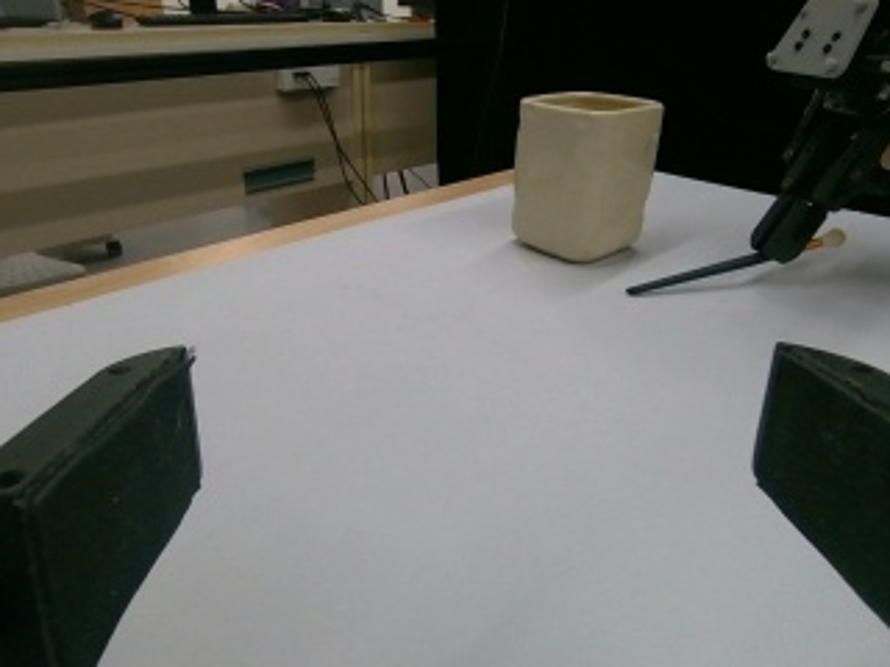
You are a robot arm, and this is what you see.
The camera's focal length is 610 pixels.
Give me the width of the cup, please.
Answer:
0.098 meters
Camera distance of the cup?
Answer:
0.406 meters
